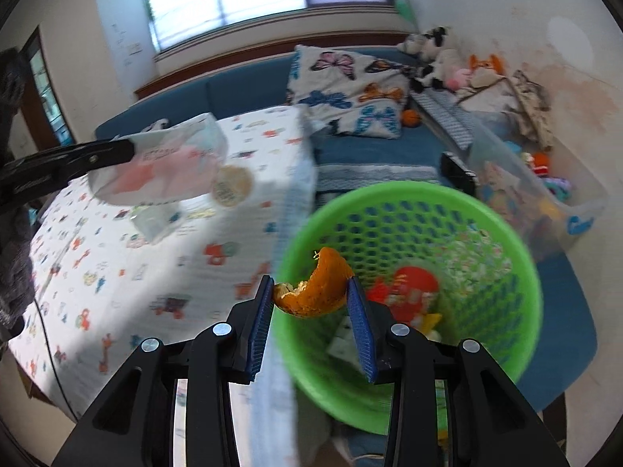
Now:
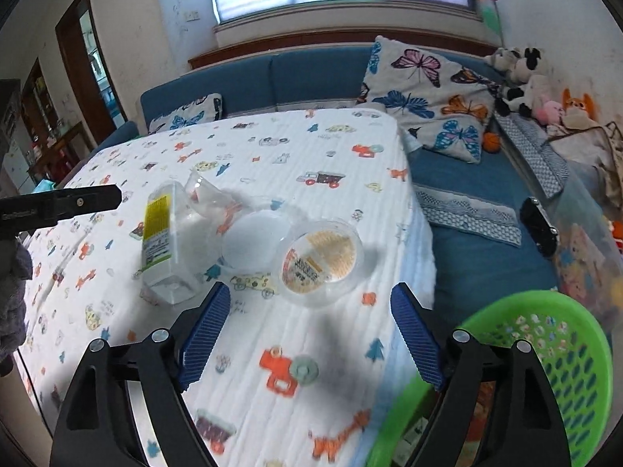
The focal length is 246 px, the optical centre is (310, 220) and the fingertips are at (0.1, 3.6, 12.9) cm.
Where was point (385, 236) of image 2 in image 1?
[278, 174]
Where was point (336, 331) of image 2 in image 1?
[247, 223]
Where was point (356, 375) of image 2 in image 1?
[261, 243]
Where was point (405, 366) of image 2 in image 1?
[292, 233]
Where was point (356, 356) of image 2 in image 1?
[260, 233]
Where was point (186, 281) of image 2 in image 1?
[159, 224]
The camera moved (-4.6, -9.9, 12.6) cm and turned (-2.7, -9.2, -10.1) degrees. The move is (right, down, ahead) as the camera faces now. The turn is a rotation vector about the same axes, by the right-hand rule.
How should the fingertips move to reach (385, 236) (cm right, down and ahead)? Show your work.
Match in image 1: (278, 174)
Lens distortion: small
With the camera's turn undone = (278, 174) rotated by (2.7, 9.2, 10.1) degrees = (327, 161)
Disparity in y = 161 - 236 = -75 px
Pixels from centre = 161 - 220 = -59 px
Depth = (focal length × move down - pixels from centre × move ahead) / disparity = (246 × (-9.9) - (-59) × 12.6) / (-75) = (-2435.4 - (-743.4)) / (-75) = -1692 / (-75) = 22.6 cm
Right of the camera ≈ 7.2 cm
Down from the camera ≈ 1.5 cm
From the fingertips = (right, down, depth) - fingertips = (7.2, 1.5, 22.6) - (0.1, 3.6, 12.9) = (7.1, -2.1, 9.7) cm
Between the fingers? no
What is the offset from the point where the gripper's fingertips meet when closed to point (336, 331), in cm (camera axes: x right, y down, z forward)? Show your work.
Match in image 1: (247, 223)
Lens distortion: small
With the camera's turn undone = (247, 223) rotated by (2.7, 9.2, 10.1) degrees = (289, 204)
Disparity in y = 204 - 331 = -127 px
Pixels from centre = 204 - 220 = -16 px
Depth = (focal length × move down - pixels from centre × move ahead) / disparity = (246 × (-9.9) - (-16) × 12.6) / (-127) = (-2435.4 - (-201.6)) / (-127) = -2233.8 / (-127) = 17.6 cm
Right of the camera ≈ 2.0 cm
Down from the camera ≈ 8.6 cm
From the fingertips = (right, down, depth) - fingertips = (2.0, 8.6, 17.6) - (0.1, 3.6, 12.9) = (1.9, 5.0, 4.7) cm
Between the fingers? no
